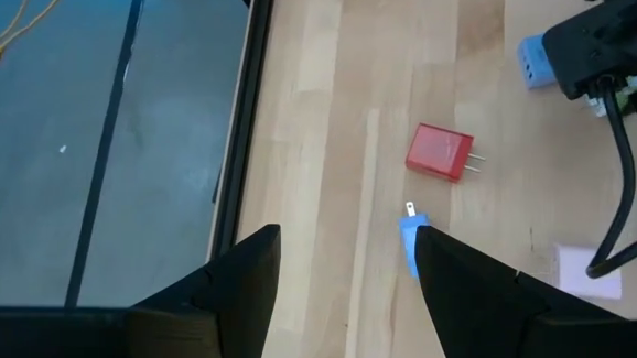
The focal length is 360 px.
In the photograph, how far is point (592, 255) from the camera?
0.992 ft

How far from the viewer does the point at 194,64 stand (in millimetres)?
1632

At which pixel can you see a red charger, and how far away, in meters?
[441,151], 0.357 meters

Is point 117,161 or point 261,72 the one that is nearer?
point 261,72

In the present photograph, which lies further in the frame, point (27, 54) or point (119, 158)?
point (27, 54)

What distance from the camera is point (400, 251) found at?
374 mm

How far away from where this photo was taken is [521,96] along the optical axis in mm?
371

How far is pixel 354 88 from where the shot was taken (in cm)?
43.0

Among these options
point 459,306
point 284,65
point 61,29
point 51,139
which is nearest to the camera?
point 459,306

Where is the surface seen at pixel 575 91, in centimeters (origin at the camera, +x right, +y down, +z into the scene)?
(18.2, -6.2, 25.3)

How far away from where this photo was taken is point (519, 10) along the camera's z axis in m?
0.39

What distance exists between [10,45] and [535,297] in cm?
291.1

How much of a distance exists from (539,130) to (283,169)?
0.28 meters

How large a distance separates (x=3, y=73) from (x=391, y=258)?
2669 millimetres

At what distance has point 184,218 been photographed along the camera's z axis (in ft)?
4.82

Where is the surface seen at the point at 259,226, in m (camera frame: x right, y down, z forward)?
(-0.071, 0.057, 0.427)

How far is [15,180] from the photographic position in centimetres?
184.1

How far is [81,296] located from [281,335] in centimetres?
157.5
